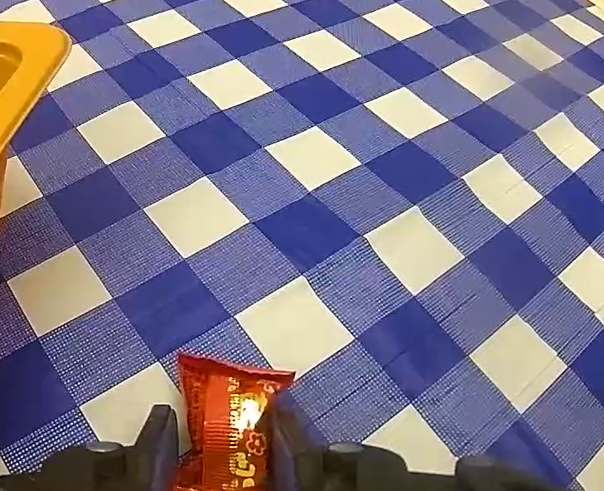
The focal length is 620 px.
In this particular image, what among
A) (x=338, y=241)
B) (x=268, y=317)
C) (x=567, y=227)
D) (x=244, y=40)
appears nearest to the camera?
(x=268, y=317)

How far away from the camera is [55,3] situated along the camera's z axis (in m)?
0.296

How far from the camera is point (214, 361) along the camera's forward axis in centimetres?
16.3

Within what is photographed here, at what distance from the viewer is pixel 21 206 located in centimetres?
21.1

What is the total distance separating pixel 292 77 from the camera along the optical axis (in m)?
0.272

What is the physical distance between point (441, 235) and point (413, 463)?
87 millimetres

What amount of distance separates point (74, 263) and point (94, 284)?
0.038 feet

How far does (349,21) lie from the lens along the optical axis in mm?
309

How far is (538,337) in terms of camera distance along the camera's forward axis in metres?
0.203

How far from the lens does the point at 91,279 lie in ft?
0.639

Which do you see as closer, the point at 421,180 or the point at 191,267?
the point at 191,267

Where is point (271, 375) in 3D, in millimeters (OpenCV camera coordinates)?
(-8, 35, 165)

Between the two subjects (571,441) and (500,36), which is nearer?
(571,441)

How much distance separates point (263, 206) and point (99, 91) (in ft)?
0.318

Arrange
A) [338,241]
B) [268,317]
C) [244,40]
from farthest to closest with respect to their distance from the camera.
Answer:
[244,40] > [338,241] > [268,317]

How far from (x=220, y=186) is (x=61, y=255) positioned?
63 millimetres

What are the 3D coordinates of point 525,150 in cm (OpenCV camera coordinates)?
(10.0, -4.2, 26.1)

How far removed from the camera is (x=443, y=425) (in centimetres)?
17.9

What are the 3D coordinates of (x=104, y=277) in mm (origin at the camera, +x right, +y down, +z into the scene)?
(-65, 10, 196)

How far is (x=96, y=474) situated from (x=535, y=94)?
0.900 ft

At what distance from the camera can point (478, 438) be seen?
0.178 m

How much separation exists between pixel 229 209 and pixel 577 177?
154 millimetres

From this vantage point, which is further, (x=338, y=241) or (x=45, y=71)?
(x=338, y=241)
